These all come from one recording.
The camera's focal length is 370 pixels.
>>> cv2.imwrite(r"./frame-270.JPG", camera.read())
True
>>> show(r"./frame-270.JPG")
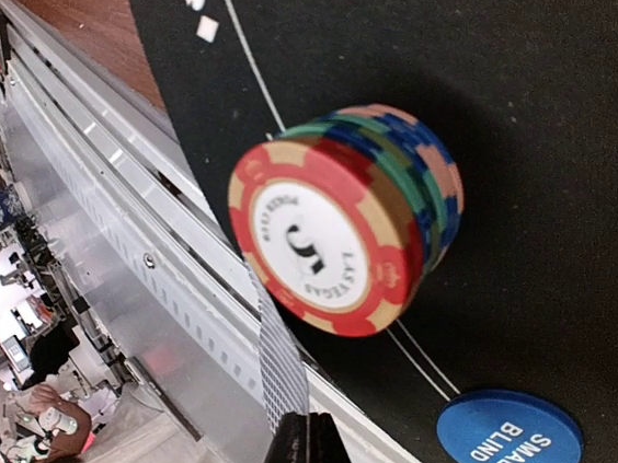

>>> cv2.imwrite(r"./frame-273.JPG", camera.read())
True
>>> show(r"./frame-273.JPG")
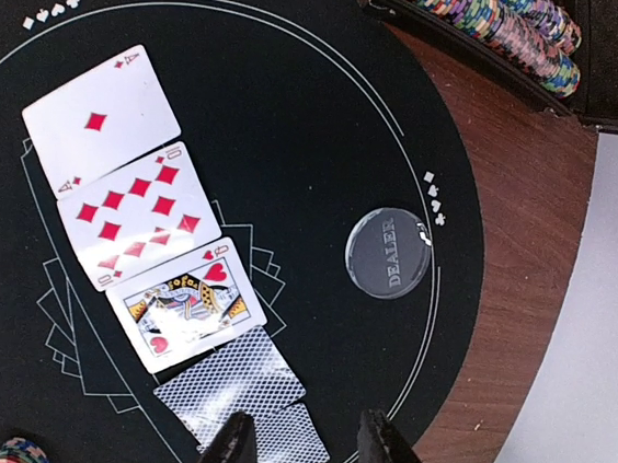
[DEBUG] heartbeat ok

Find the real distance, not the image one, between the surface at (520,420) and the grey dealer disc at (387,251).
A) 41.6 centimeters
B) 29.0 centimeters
B) 29.0 centimeters
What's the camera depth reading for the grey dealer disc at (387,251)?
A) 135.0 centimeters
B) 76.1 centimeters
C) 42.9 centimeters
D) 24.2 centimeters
D) 24.2 centimeters
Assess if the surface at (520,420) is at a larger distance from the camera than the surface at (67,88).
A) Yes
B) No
A) Yes
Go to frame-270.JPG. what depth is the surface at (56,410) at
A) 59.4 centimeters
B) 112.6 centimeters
A) 59.4 centimeters
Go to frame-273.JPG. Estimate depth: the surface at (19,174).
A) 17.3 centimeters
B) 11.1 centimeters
A) 17.3 centimeters
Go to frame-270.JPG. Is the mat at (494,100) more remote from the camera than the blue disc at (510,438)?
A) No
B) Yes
A) No
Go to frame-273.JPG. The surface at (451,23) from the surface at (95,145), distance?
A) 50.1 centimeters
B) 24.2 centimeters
B) 24.2 centimeters
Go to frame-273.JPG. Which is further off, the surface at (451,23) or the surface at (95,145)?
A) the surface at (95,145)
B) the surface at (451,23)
B) the surface at (451,23)
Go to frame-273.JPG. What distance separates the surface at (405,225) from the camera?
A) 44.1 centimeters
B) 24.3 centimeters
B) 24.3 centimeters
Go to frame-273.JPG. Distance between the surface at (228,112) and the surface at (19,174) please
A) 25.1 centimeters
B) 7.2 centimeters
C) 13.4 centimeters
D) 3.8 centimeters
C) 13.4 centimeters
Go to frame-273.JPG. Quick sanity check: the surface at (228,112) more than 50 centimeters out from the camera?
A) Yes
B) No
B) No
